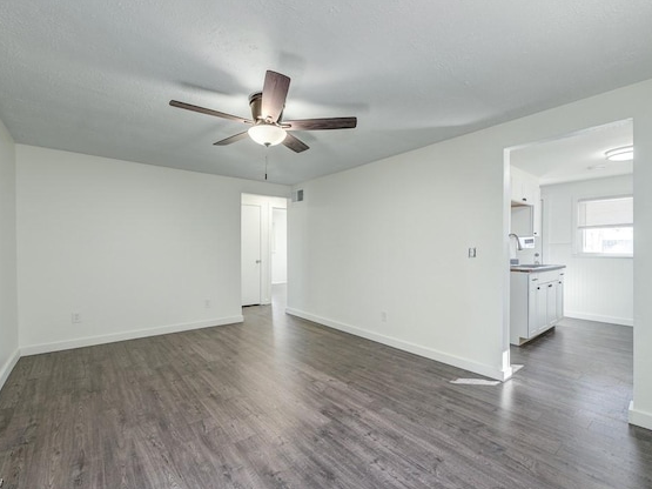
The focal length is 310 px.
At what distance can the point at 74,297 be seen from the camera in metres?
3.71

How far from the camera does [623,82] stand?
228 cm

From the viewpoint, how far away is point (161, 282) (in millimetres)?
4371

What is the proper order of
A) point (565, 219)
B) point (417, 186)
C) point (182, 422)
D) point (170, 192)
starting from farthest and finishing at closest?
point (565, 219)
point (170, 192)
point (417, 186)
point (182, 422)

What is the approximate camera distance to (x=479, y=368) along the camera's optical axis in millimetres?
3137

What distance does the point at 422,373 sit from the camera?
314 cm

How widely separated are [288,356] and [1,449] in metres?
2.33

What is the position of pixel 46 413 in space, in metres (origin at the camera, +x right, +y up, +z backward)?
(-2.14, -1.29, -2.25)

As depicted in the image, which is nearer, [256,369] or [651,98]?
[651,98]

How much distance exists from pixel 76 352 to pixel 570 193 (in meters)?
7.87

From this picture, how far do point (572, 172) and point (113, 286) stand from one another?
6.84 metres

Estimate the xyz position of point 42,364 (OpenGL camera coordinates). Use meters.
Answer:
(-3.04, -1.29, -3.15)

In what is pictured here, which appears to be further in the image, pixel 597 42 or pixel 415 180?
pixel 415 180

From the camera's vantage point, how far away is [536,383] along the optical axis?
2.95 metres

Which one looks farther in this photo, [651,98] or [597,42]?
[651,98]

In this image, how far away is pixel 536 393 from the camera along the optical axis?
109 inches

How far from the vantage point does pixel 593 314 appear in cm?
534

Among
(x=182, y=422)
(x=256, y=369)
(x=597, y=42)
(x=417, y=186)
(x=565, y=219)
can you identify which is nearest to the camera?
(x=597, y=42)

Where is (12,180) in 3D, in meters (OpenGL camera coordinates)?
(-3.44, 0.70, -3.22)

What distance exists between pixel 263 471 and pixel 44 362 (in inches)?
122

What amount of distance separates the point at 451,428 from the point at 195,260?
13.1 feet

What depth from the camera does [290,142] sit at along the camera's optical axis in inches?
102

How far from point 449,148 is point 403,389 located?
2.51 metres
